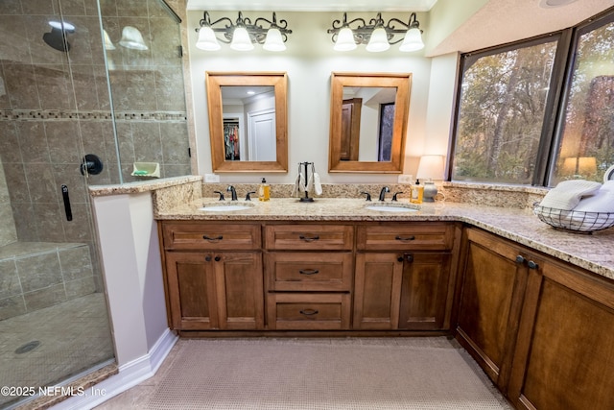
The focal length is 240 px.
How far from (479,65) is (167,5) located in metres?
2.41

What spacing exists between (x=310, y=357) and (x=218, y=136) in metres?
1.79

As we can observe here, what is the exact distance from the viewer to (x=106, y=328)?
1.46 meters

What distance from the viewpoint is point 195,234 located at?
1513 mm

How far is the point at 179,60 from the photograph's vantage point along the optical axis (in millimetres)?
1916

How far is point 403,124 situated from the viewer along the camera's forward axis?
203cm

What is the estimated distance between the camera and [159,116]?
195 cm

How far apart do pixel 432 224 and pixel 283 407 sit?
1326 millimetres

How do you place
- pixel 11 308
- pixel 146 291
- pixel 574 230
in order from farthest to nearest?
pixel 11 308 > pixel 146 291 > pixel 574 230

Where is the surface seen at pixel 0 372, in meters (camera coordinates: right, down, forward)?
(-1.68, 0.91, 1.31)

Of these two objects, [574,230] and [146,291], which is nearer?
[574,230]

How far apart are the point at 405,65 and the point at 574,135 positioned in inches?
48.9

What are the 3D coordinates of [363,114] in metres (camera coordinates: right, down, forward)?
(0.47, -0.76, 2.02)

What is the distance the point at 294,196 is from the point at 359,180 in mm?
598

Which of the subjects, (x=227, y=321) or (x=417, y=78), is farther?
(x=417, y=78)

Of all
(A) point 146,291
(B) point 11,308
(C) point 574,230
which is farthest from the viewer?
(B) point 11,308

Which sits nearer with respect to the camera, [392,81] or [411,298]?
[411,298]

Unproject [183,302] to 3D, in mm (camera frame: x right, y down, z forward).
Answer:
(-820, 651, 1591)

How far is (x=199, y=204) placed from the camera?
185cm

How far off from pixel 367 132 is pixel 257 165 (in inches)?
38.8

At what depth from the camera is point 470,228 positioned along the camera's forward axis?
1.47m

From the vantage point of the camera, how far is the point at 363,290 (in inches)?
62.5

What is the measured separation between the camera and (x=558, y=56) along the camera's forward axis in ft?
5.23
